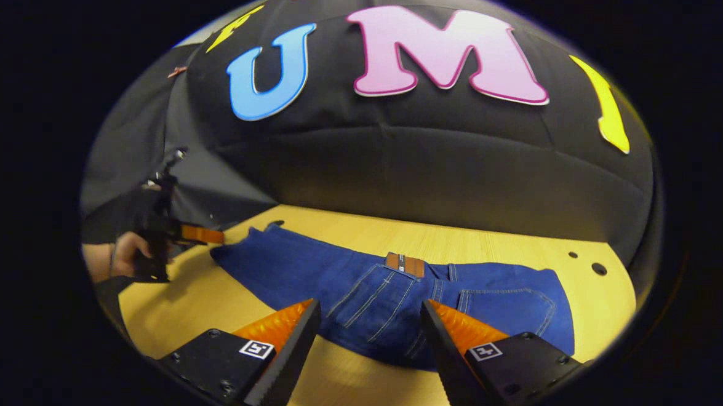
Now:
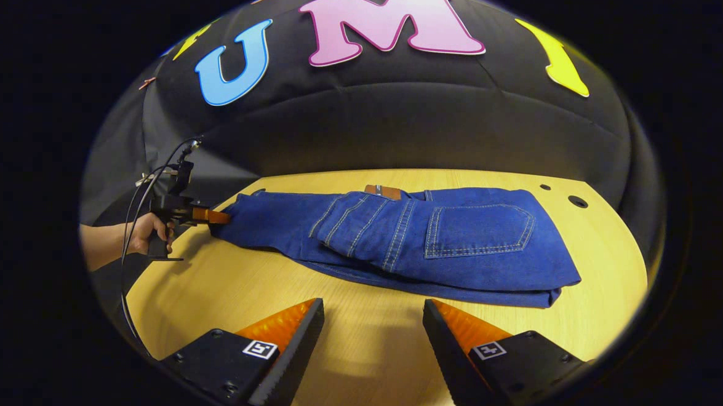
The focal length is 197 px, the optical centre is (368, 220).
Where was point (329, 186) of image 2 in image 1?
[351, 236]
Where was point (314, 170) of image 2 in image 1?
[339, 210]
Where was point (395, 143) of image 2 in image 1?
[433, 197]
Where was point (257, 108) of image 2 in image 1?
[288, 132]
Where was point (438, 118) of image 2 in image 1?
[484, 177]
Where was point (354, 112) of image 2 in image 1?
[395, 157]
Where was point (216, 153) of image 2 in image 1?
[237, 170]
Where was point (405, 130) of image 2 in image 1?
[447, 185]
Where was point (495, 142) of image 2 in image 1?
[534, 207]
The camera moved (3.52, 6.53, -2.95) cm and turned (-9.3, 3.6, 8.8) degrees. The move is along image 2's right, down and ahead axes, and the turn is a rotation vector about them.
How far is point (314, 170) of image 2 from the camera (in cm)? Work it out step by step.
Match in image 1: (339, 210)
Lens distortion: too large to triangulate
Depth by eye ~ 54.3 cm
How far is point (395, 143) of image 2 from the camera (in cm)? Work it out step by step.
Match in image 1: (433, 197)
Lens distortion: too large to triangulate
Depth by eye ~ 42.3 cm
